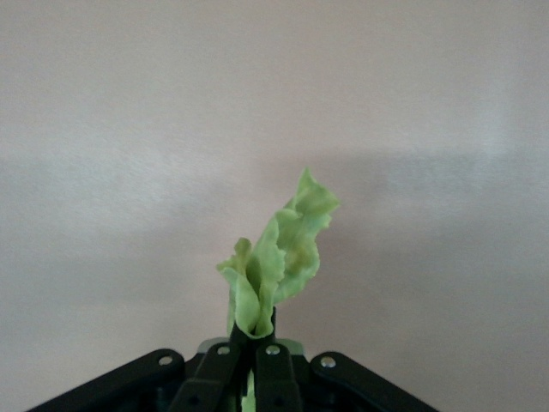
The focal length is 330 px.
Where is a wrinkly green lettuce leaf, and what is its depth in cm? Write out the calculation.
Pixel: (266, 274)
Edges: (228, 318), (332, 193)
Size in pixels = √((332 - 228)² + (318 - 193)²) = 163 px
Physical size ≈ 7.1 cm
Distance from the camera = focal length × physical size / size in pixels = 330 × 7.1 / 163 = 14.4 cm
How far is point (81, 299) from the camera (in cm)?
26.6
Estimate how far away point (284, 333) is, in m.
0.27
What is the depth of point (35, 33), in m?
0.25
